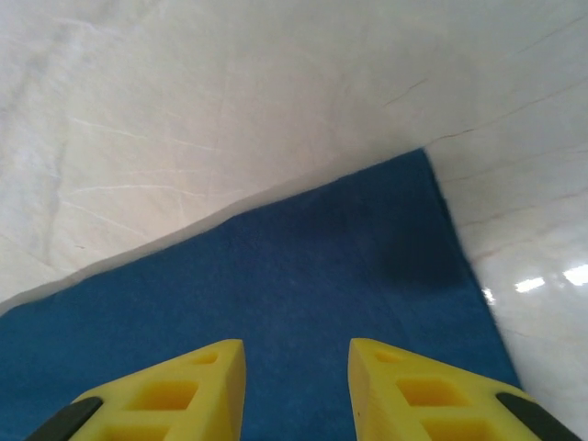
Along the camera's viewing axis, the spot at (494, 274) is 111mm out.
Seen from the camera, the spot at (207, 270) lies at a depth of 144mm.
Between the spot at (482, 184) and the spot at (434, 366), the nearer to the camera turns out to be the spot at (434, 366).
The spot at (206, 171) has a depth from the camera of 129mm.
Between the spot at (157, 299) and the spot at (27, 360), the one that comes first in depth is the spot at (157, 299).
